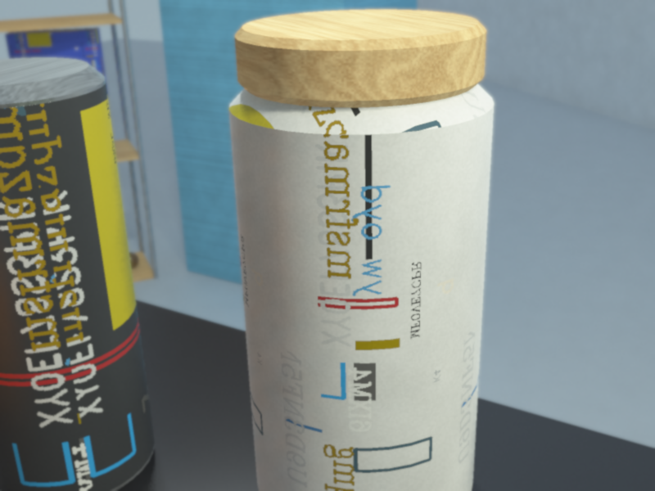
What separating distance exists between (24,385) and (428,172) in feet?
0.435

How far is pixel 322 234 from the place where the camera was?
18.6cm

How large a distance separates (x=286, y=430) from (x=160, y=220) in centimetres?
219.8

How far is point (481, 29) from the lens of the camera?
190mm

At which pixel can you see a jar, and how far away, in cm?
(363,245), 18.5 cm

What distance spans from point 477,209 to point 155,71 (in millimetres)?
4735

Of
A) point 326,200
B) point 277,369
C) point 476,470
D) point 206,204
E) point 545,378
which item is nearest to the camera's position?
point 326,200

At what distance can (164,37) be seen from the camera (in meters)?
1.776

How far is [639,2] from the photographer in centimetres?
311.6

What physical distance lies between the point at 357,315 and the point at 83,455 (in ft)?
0.346

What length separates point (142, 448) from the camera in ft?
0.847

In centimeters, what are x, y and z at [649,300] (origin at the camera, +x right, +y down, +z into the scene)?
(73.6, 12.6, 179.0)

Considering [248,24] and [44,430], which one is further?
[44,430]

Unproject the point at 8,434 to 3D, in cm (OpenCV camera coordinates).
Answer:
(-9.5, 5.7, 23.5)

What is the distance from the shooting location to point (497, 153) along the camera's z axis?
291.3 cm

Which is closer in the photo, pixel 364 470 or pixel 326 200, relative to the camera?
pixel 326 200

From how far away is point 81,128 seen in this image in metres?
0.211

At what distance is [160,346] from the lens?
1.123 feet
